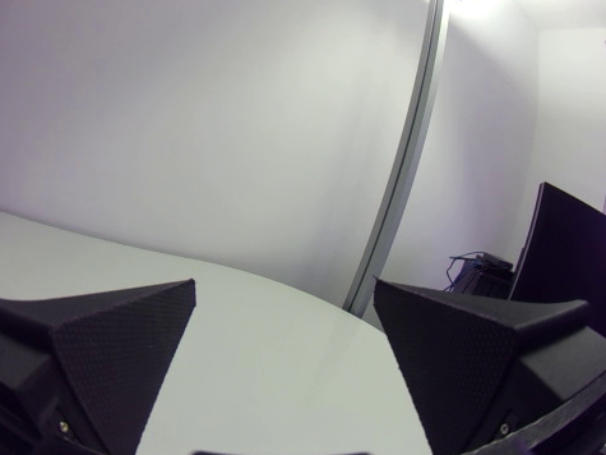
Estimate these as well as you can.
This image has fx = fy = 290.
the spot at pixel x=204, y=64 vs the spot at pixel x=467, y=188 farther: the spot at pixel x=467, y=188
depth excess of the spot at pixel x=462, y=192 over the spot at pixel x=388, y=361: 60.6cm
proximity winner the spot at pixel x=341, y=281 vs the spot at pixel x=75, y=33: the spot at pixel x=75, y=33
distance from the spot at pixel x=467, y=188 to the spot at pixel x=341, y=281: 74.0cm
